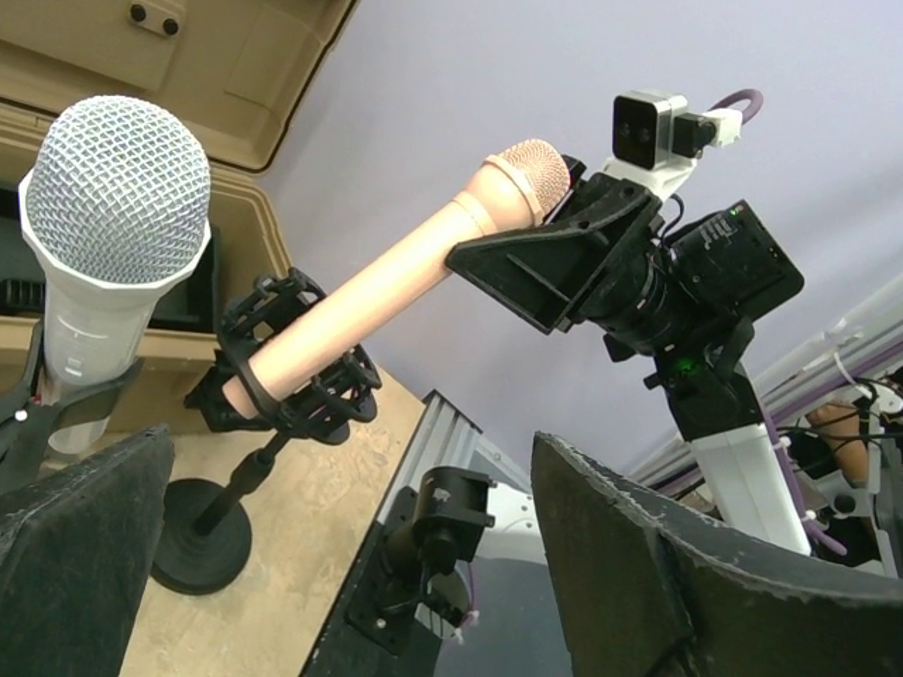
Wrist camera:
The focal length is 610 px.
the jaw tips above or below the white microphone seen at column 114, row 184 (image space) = below
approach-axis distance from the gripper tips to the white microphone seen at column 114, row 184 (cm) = 4.3
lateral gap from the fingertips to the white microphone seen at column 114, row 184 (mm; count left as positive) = 56
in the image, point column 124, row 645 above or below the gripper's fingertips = below
